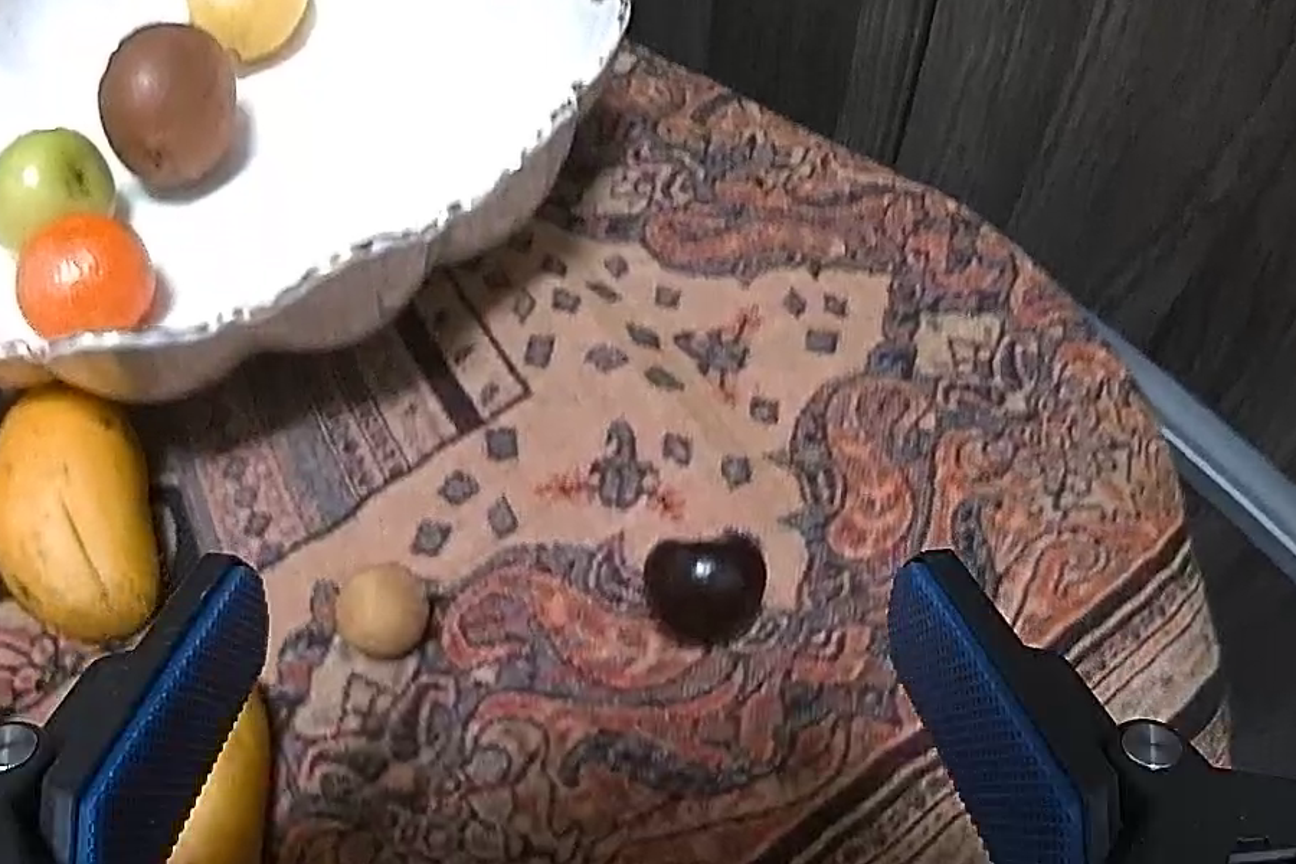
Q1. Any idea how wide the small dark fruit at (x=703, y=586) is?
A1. Approximately 27 mm.

